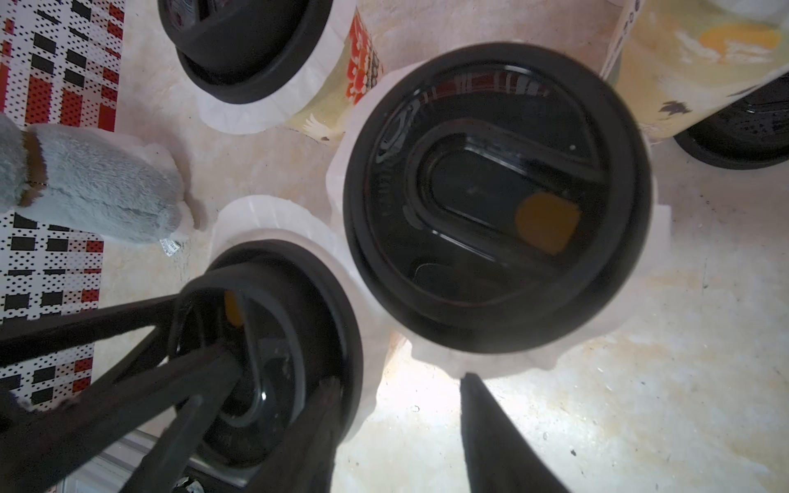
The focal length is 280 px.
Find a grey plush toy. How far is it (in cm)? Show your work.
Position in the image: (91, 180)
Edges: (85, 230), (103, 130)
Apparent size = √((103 − 85)² + (230 − 130)²) = 102 px
True size ≈ 12.0 cm
Distance from the camera = focal length × true size / apparent size = 280 × 12.0 / 102 = 32.9 cm
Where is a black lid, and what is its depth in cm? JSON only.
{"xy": [497, 199], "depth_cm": 7.7}
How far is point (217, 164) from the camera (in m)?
0.376
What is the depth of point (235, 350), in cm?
10.4
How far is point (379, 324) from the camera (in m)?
0.109
